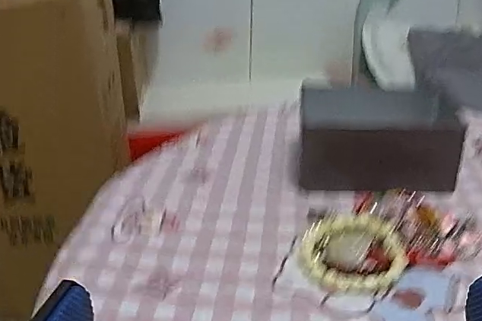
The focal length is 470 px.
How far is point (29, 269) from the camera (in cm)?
101.9
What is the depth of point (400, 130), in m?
0.37
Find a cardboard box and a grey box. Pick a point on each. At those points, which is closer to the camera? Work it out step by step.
Cardboard box: pixel (12, 76), depth ≈ 81.4 cm
Grey box: pixel (363, 138), depth ≈ 37.8 cm
Depths: 37.8 < 81.4
Answer: grey box
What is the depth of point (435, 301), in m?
0.28
